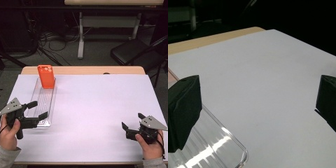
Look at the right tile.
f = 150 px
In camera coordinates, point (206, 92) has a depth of 12 in.
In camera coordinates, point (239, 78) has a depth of 14 in.
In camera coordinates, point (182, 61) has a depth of 15 in.
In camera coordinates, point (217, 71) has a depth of 15 in.
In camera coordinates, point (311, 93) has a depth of 15 in.
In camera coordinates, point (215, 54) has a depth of 17 in.
